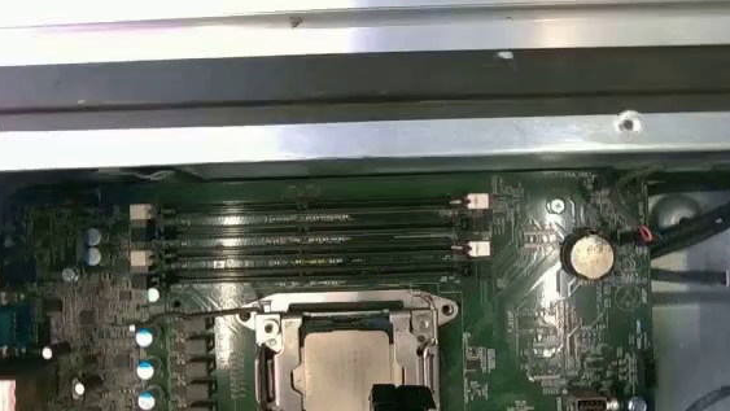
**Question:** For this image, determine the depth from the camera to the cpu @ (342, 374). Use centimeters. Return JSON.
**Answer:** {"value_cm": 23.4}

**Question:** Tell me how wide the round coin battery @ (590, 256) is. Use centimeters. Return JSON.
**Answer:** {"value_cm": 2.4}

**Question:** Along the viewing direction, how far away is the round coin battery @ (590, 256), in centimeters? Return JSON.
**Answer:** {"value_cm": 23.7}

